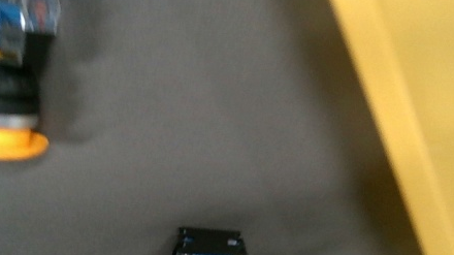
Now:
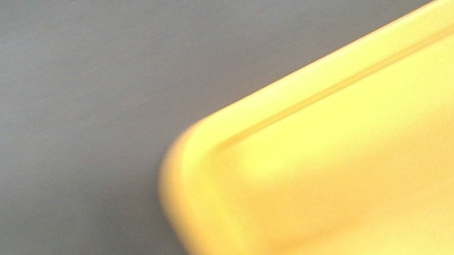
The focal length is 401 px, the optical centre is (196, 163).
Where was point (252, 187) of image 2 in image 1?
out of view
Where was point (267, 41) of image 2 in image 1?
out of view
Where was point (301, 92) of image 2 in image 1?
out of view
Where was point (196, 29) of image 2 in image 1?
out of view
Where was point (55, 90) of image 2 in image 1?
out of view
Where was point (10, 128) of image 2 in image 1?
out of view
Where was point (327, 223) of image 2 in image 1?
out of view
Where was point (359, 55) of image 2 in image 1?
out of view
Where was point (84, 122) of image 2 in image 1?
out of view
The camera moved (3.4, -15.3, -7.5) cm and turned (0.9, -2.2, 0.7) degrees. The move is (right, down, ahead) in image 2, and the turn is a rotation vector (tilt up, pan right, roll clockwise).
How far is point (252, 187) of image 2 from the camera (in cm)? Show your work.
In image 1: out of view, so can't triangulate
Depth by eye ≈ 23.1 cm
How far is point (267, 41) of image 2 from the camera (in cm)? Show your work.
In image 1: out of view, so can't triangulate
Depth by eye ≈ 21.4 cm
